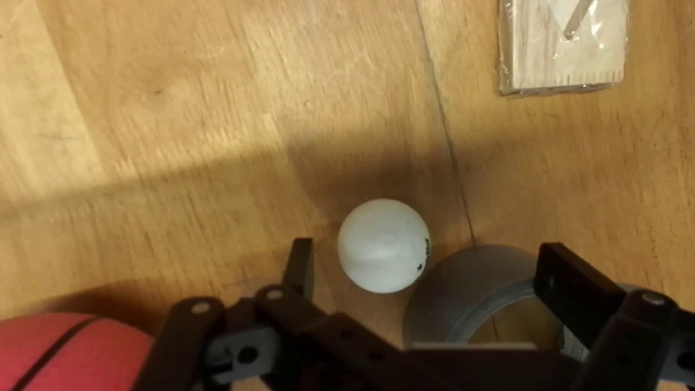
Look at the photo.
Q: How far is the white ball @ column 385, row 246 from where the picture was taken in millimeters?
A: Its depth is about 159 mm.
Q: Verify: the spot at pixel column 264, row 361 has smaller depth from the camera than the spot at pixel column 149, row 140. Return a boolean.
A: True
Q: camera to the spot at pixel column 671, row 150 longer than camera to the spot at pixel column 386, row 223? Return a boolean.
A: True
